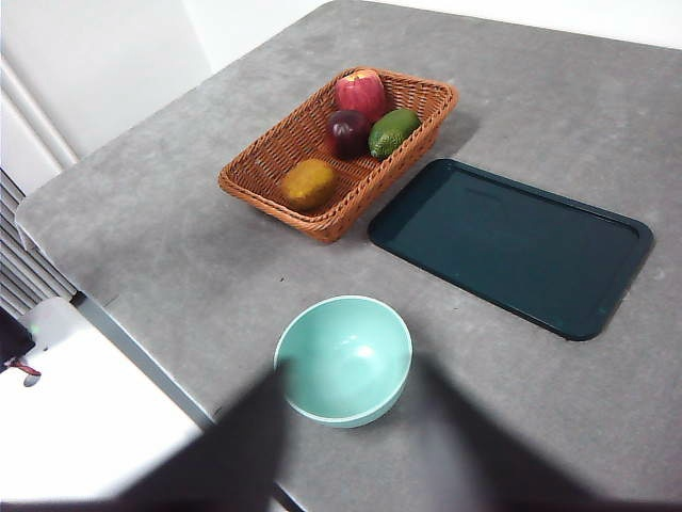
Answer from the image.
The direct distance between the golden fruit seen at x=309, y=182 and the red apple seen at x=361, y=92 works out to 16.5 cm.
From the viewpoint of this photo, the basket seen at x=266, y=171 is 63.3 cm away.
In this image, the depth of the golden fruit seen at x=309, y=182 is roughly 56.1 cm.
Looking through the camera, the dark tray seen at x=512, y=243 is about 51.5 cm away.
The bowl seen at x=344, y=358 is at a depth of 45.4 cm.
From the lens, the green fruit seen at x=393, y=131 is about 59.3 cm away.
